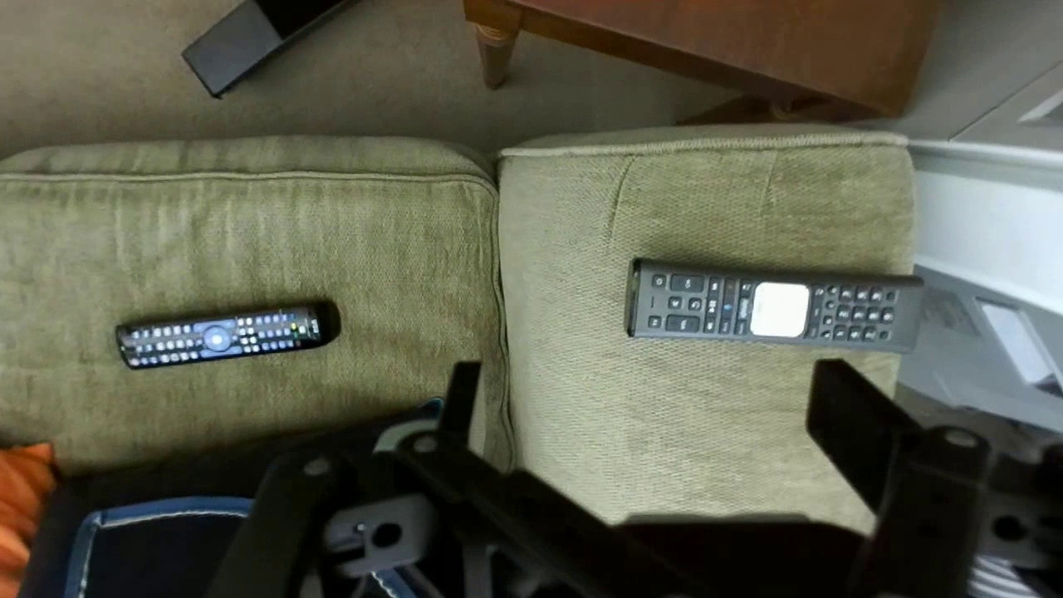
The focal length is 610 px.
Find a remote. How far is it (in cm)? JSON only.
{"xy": [854, 312], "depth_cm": 38.5}
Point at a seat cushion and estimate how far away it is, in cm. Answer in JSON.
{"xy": [658, 422], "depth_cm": 44.4}
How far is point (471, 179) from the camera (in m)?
0.632
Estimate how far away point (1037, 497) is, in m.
0.109
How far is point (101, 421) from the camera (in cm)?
64.5
